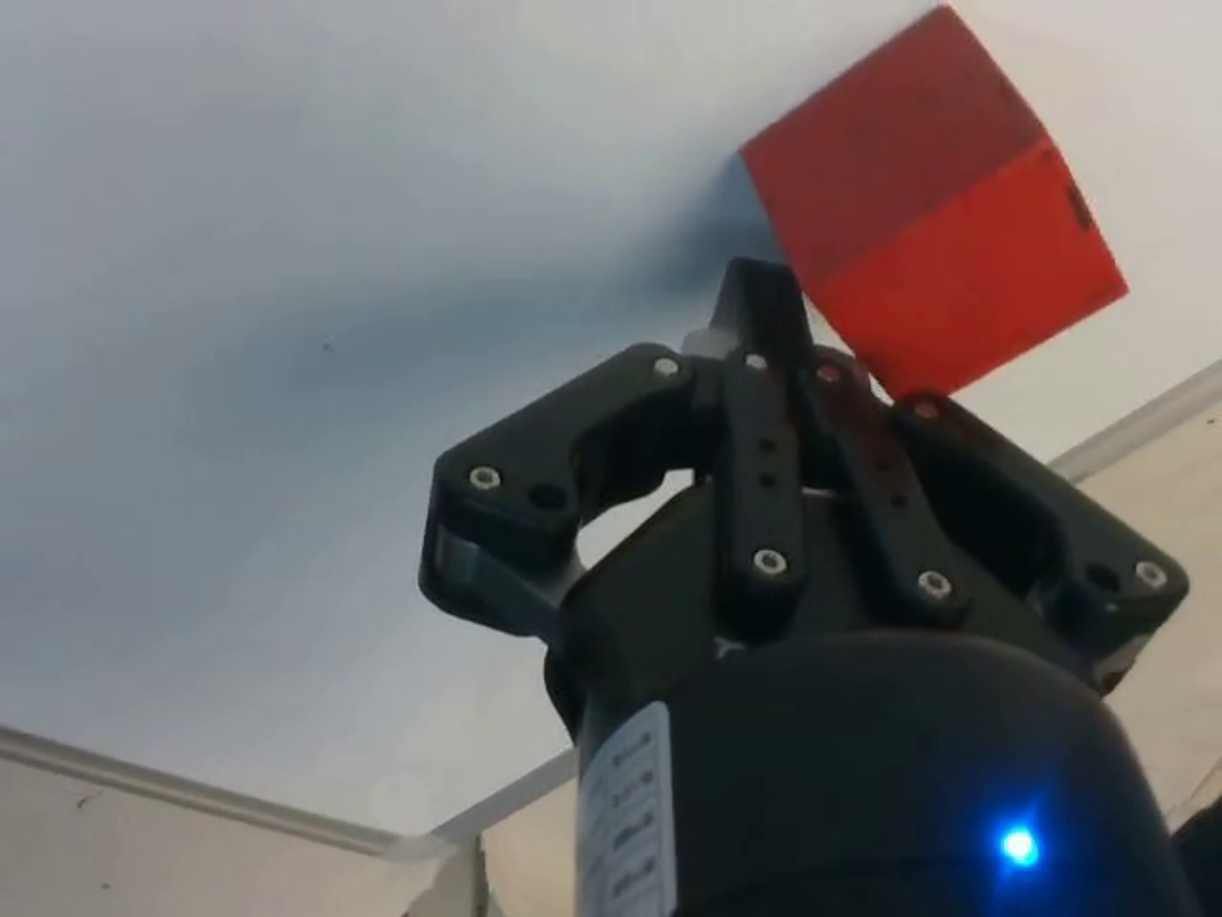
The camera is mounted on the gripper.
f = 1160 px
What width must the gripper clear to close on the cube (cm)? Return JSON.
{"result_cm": 5.1}
